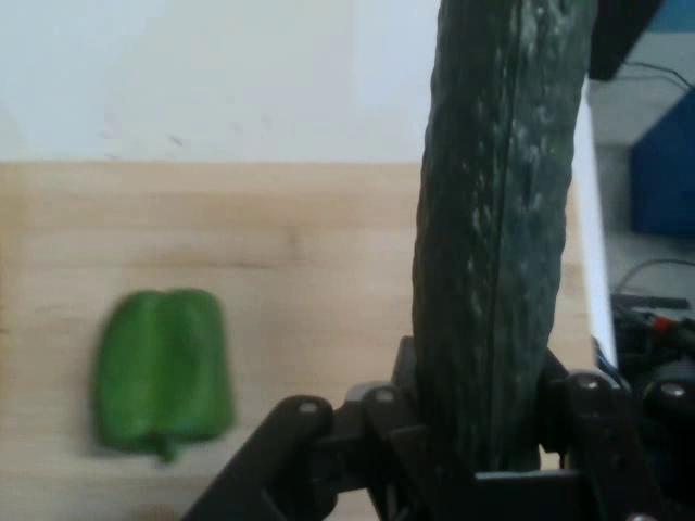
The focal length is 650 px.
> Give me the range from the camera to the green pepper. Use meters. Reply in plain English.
From the lens, the green pepper is about 0.318 meters away.
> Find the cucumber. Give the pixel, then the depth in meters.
<494, 238>, 0.137 meters
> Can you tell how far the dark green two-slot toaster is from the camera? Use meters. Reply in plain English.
I can't see the dark green two-slot toaster here.
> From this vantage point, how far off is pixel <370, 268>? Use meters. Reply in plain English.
From the viewpoint of this photo, pixel <370, 268> is 0.408 meters away.
